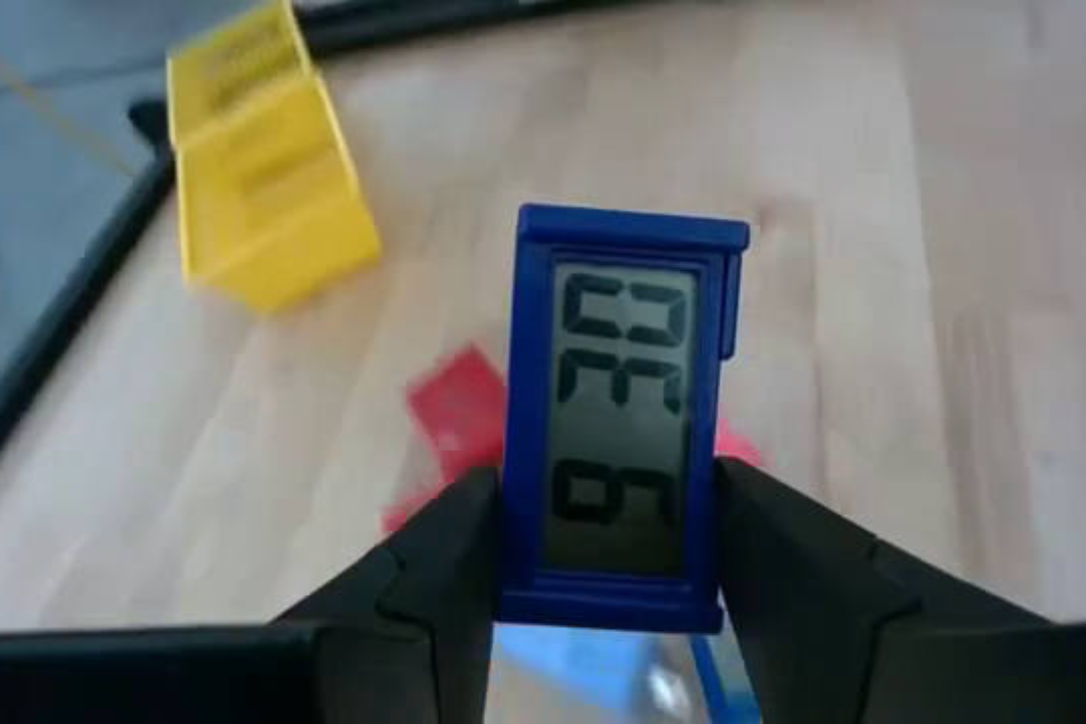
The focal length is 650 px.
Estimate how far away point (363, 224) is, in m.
0.381
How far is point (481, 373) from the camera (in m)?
0.302
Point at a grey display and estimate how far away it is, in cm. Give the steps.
Pixel: (622, 304)
Edges: (609, 573), (626, 267)
Span in pixels = sqrt((626 - 609)^2 + (573 - 267)^2) = 306 px
Real span ≈ 4.5 cm
Distance = focal length * real span / span in pixels = 650 * 4.5 / 306 = 9.6 cm
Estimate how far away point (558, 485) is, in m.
0.095
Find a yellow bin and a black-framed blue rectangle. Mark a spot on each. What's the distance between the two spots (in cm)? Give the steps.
Yellow bin: at (260, 250), depth ≈ 36.3 cm
Black-framed blue rectangle: at (600, 600), depth ≈ 9.1 cm
Difference across the image ≈ 19.2 cm
Depth difference = 36.3 - 9.1 = 27.2 cm
Straight-line distance = sqrt(difference across the image^2 + depth difference^2) = sqrt(19.2^2 + 27.2^2) = 33.3 cm
